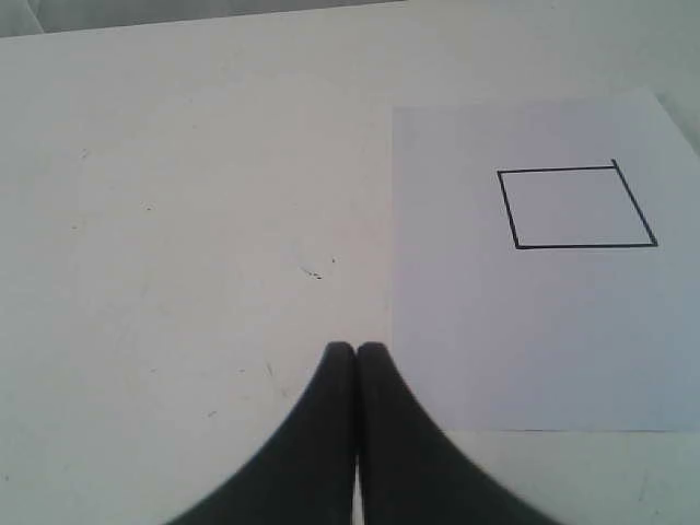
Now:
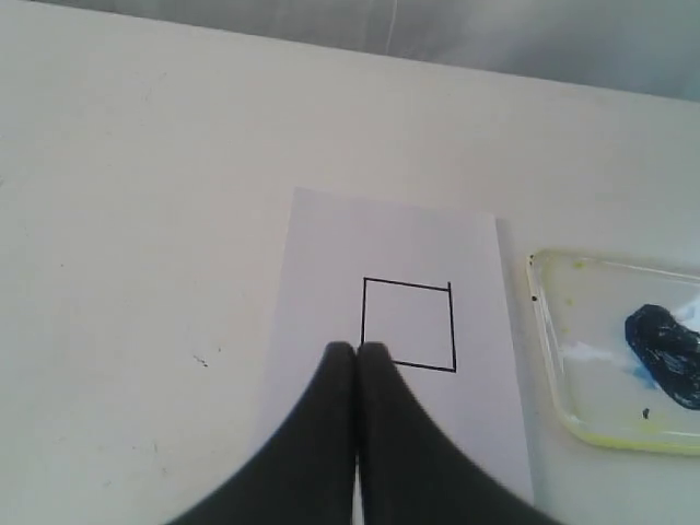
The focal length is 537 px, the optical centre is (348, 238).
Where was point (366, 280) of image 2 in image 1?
[501, 173]
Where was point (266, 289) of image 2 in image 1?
[378, 199]
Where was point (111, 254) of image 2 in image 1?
[198, 194]
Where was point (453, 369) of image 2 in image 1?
[653, 243]
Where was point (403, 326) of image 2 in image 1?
[564, 210]
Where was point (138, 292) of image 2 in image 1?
[231, 222]
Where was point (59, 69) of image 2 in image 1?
[138, 66]
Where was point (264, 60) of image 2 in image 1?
[337, 24]
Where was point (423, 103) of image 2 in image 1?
[522, 20]
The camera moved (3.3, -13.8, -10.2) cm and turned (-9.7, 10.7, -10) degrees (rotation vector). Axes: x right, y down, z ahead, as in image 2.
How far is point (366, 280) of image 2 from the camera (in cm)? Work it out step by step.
Match in image 1: (501, 173)
Lens distortion: small
Without the rotation = (501, 173) rotated by (9.7, -10.7, 10) degrees = (417, 102)
Shift in y = 102 - 280 = -178 px
Pixels from centre = 102 - 238 = -136 px
Depth = (focal length · move down - pixels from centre · move ahead) / shift = (537 · (-13.8) - (-136) · (-10.2)) / (-178) = (-7410.6 - 1387.2) / (-178) = -8797.8 / (-178) = 49.4 cm
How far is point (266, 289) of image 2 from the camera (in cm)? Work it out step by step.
Match in image 1: (378, 199)
Lens distortion: small
Without the rotation = (378, 199) rotated by (9.7, -10.7, 10) degrees = (292, 102)
Shift in y = 102 - 289 = -187 px
Pixels from centre = 102 - 238 = -136 px
Depth = (focal length · move down - pixels from centre · move ahead) / shift = (537 · (-13.8) - (-136) · (-10.2)) / (-187) = (-7410.6 - 1387.2) / (-187) = -8797.8 / (-187) = 47.0 cm
